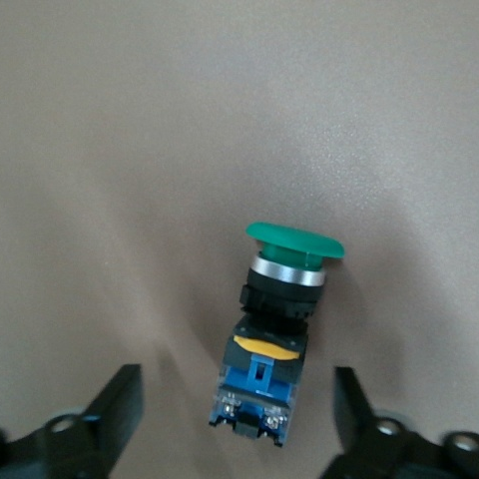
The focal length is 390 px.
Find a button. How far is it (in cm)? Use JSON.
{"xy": [279, 318], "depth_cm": 14.4}
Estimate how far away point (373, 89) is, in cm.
16.1
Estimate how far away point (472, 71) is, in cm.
15.5
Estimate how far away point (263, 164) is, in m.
0.170
